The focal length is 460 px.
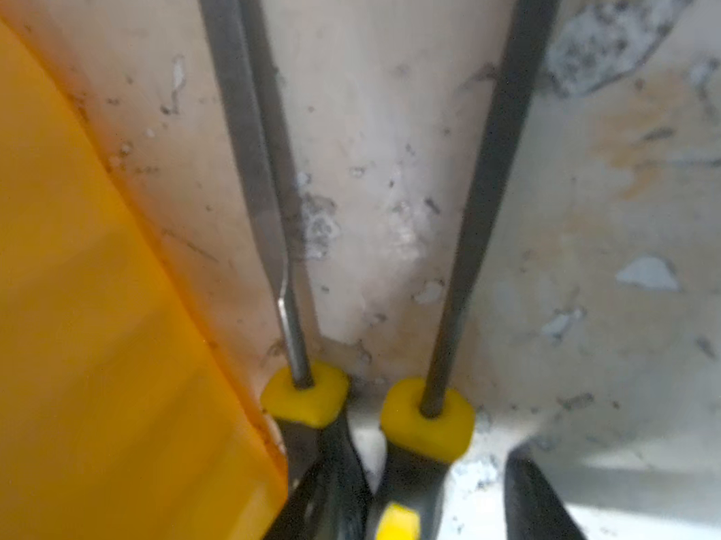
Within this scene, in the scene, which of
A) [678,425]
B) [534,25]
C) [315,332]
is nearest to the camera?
[534,25]

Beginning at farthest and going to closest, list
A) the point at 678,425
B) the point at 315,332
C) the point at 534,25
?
the point at 315,332
the point at 678,425
the point at 534,25

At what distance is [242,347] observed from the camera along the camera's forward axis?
4.11 inches

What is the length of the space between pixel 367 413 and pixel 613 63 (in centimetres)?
7.6

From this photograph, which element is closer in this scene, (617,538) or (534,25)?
(534,25)

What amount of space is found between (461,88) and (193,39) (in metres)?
0.04

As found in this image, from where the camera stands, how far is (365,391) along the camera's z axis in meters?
0.10

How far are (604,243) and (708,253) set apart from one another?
0.042ft

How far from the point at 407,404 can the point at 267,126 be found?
0.168 feet

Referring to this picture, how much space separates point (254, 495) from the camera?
0.11m

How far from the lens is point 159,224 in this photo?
9.4 cm

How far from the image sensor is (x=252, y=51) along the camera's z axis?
0.220ft

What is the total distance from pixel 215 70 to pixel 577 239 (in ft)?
0.19

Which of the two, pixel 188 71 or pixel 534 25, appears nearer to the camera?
pixel 534 25

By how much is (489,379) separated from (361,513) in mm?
45

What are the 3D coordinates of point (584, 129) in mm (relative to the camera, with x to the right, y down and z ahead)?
(29, -17, 55)

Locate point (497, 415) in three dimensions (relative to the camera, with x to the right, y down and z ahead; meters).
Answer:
(0.026, 0.025, 0.086)

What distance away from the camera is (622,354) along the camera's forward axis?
69mm

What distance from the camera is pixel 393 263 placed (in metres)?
0.08

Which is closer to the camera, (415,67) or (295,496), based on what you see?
(415,67)

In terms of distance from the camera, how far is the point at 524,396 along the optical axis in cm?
8.1

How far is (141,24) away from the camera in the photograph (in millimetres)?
73

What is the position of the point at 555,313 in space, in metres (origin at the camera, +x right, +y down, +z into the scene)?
(0.031, 0.006, 0.070)
